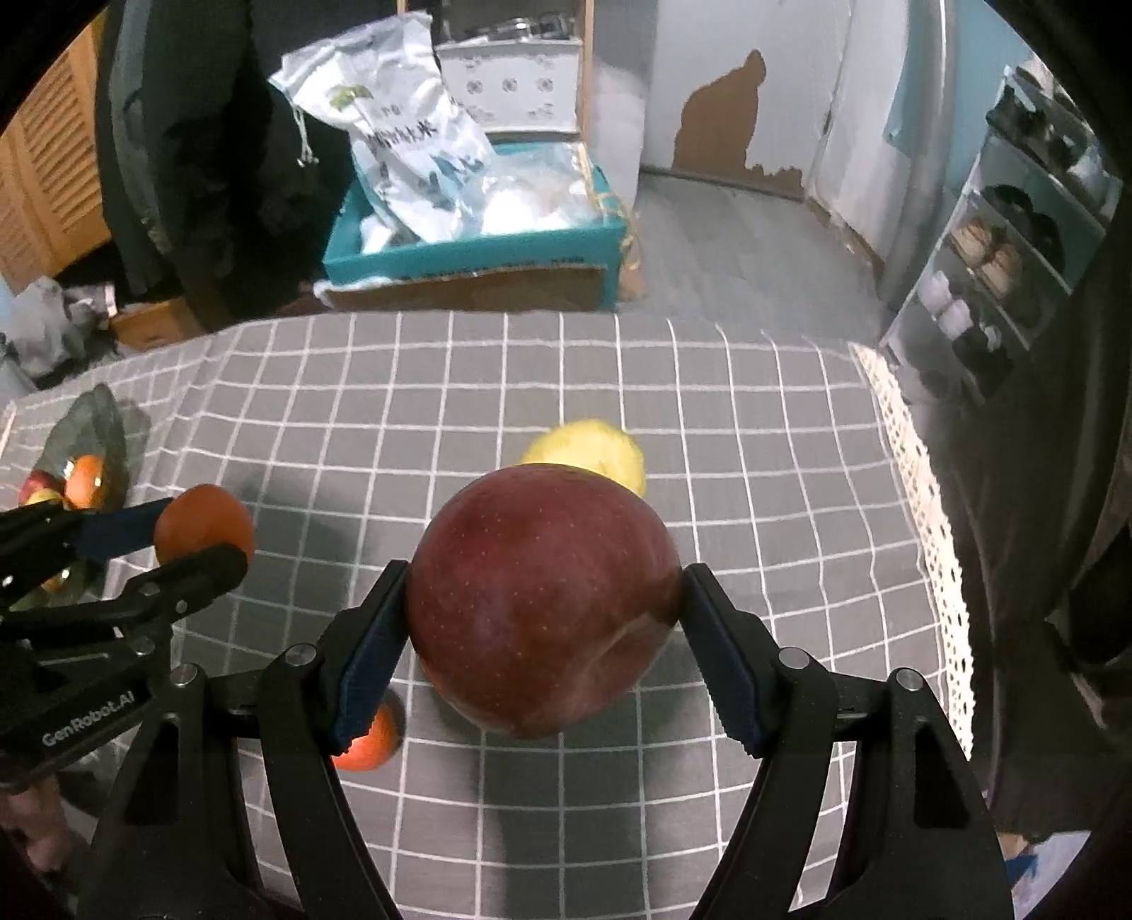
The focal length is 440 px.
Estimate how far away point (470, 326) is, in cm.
30.5
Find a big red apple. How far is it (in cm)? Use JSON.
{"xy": [544, 589], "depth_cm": 7.8}
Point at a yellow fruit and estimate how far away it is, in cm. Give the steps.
Pixel: (591, 445)
Edges: (540, 435), (644, 464)
Size in the image = sqrt((644 - 540)^2 + (464 - 435)^2) = 108 px
Real size: about 5.4 cm
Depth = focal length * real size / size in the image = 440 * 5.4 / 108 = 22.0 cm
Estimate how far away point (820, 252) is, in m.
1.123
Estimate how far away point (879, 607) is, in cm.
20.6
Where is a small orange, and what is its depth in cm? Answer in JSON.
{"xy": [379, 742], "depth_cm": 16.0}
